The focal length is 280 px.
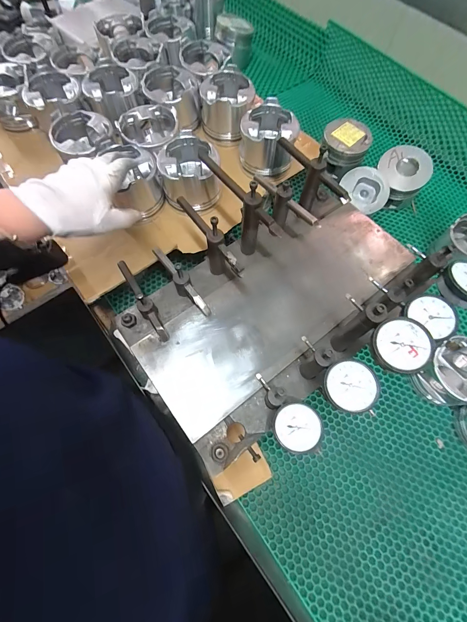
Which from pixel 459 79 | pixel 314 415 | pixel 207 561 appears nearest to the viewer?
pixel 314 415

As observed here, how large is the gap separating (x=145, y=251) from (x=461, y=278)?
17.50 inches

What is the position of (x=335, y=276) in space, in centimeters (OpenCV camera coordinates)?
(15.7, -5.4, 43.7)

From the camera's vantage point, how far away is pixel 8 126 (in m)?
0.58

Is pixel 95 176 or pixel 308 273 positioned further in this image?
pixel 308 273

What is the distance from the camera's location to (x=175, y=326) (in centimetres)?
40.0

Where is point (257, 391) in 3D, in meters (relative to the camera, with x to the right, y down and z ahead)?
(0.030, 0.103, 0.364)

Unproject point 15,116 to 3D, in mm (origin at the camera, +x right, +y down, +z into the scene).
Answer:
(-437, -389, 567)

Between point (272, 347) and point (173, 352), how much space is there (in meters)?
0.14

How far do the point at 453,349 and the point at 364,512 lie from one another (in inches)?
11.86

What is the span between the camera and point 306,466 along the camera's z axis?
17.76 inches

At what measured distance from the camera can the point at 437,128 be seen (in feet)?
2.31

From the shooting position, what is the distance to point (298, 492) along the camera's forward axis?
43.8 cm

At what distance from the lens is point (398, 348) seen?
0.28m

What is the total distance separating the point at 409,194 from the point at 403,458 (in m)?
0.51

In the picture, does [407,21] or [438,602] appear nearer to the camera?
[438,602]

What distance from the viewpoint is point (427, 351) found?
276 millimetres

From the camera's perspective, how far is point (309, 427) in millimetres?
318

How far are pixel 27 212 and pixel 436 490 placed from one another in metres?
0.68

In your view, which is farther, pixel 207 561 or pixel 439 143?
pixel 439 143

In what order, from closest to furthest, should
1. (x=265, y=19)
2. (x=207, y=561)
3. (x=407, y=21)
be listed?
1. (x=207, y=561)
2. (x=407, y=21)
3. (x=265, y=19)

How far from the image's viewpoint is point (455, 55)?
2.399 feet

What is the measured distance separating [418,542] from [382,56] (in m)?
1.05
